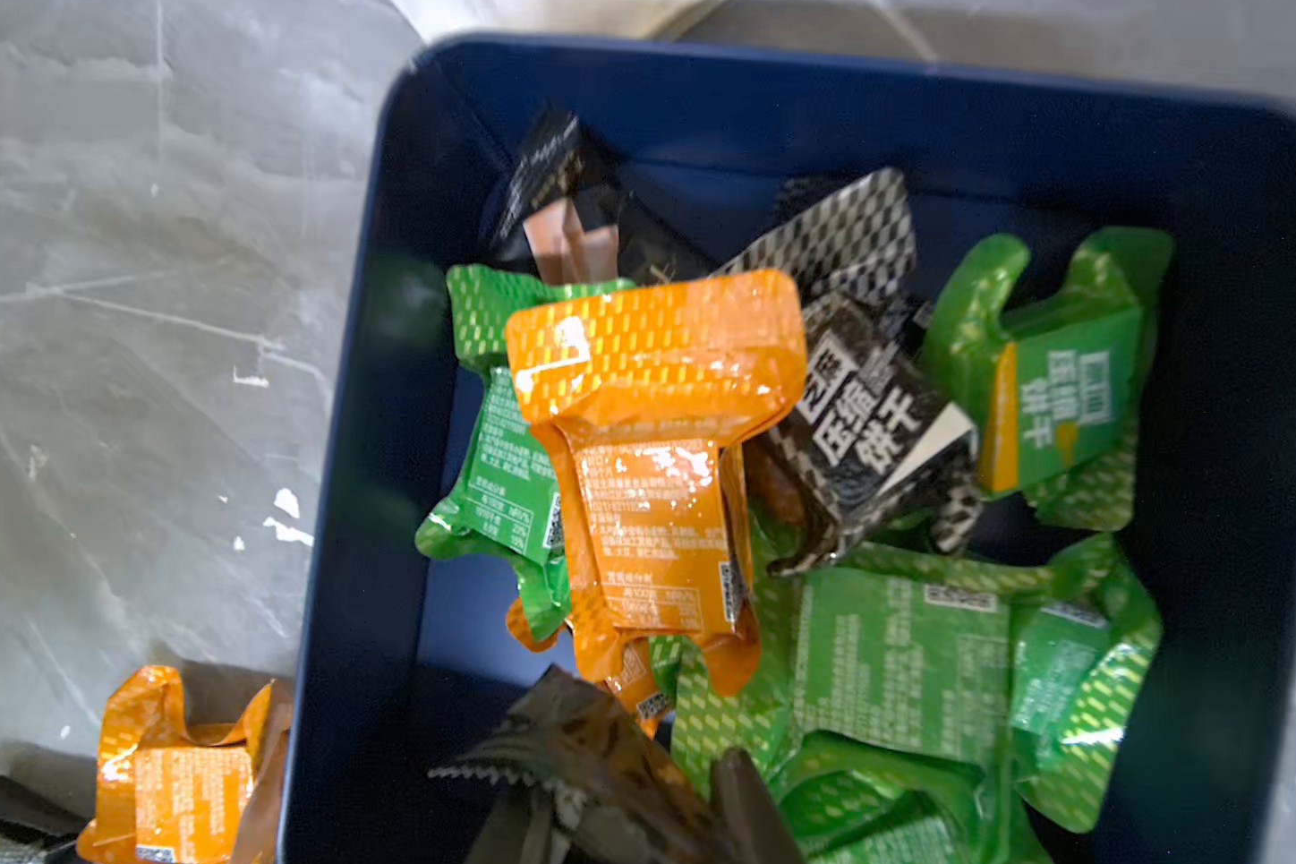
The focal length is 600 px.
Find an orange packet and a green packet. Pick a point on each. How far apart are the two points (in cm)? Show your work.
Orange packet: pixel (658, 374), depth ≈ 12.5 cm
Green packet: pixel (1046, 367), depth ≈ 12.8 cm
Difference across the image ≈ 8.2 cm
Depth difference = 12.8 − 12.5 = 0.3 cm
Total distance = √(difference across the image² + depth difference²) = √(8.2² + 0.3²) = 8.2 cm
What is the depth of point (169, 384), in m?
0.203
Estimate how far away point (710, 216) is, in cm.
17.4
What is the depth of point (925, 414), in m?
0.121
